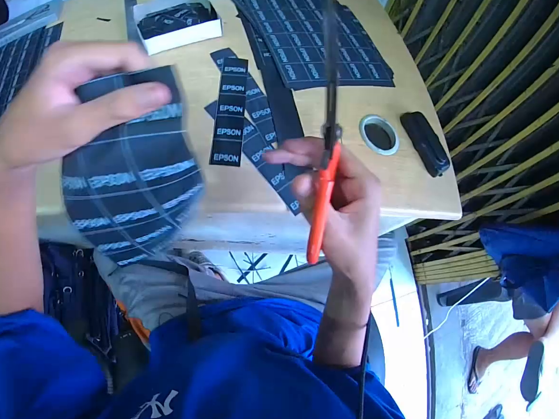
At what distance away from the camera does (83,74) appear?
0.127 meters

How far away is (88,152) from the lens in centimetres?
15.6

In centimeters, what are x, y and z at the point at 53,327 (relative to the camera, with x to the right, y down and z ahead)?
(-24.0, 13.0, 23.1)

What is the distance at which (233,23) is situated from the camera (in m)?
0.457

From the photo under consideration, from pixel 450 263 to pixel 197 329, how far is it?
2.948ft

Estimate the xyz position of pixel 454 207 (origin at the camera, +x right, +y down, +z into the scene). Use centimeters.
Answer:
(29.5, -1.2, 42.4)

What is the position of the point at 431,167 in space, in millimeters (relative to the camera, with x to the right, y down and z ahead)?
(244, -69, 415)

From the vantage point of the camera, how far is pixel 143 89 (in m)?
0.132

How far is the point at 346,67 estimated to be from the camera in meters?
0.458

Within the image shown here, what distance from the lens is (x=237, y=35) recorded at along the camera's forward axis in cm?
44.8

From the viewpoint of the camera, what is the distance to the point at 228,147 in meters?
0.382

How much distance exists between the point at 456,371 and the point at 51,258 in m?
1.743

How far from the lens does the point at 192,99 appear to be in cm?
39.1

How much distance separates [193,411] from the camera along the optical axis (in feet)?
0.636

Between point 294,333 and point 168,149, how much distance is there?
0.420 metres
